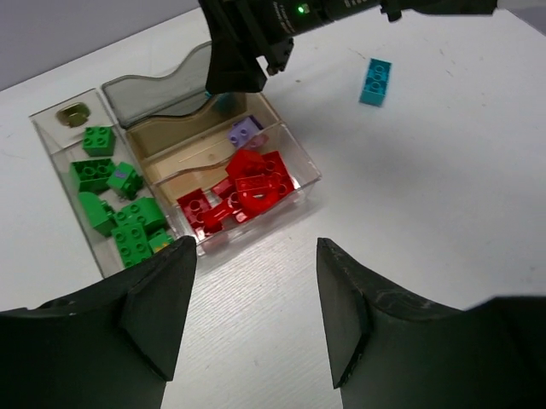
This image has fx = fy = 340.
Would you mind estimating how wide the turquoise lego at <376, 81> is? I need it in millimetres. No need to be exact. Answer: 32 millimetres.
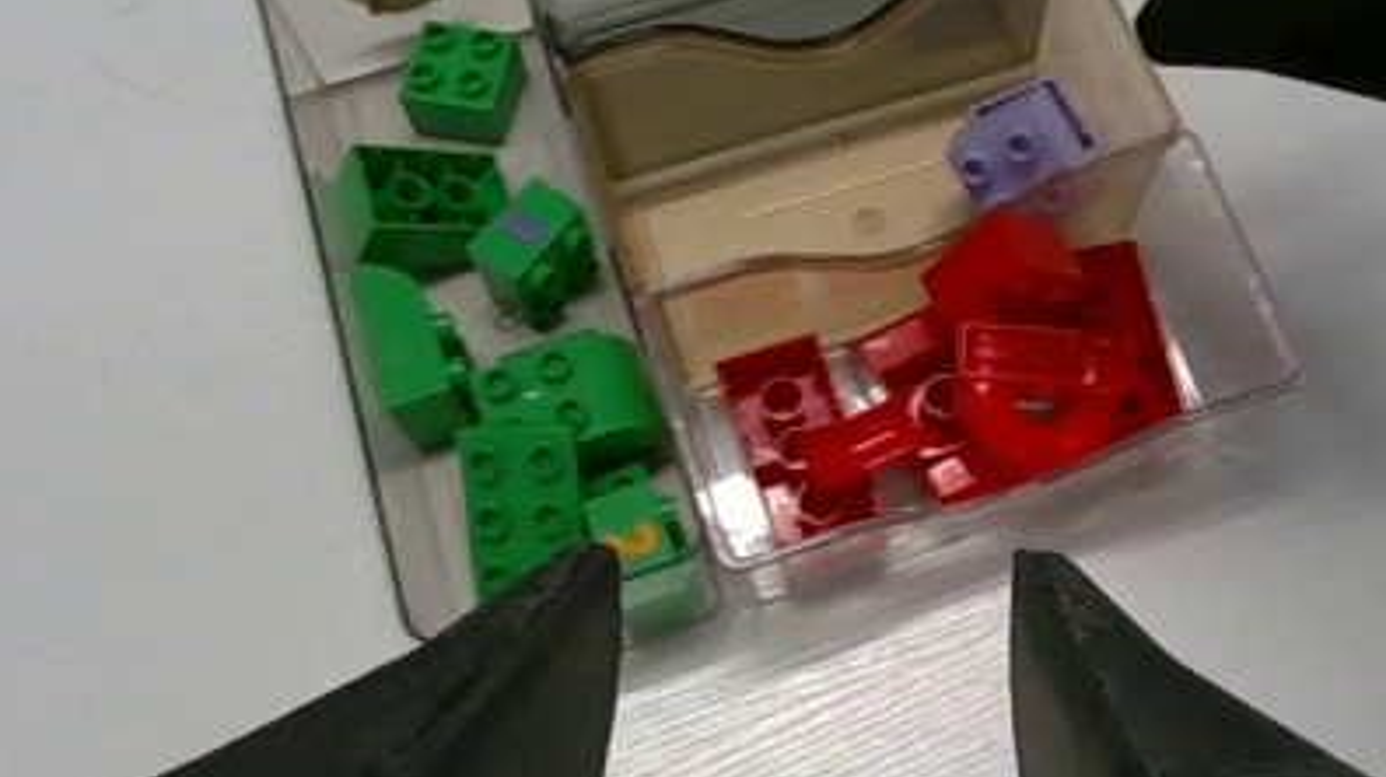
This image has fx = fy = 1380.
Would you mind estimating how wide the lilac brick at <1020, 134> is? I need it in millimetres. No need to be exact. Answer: 41 millimetres.
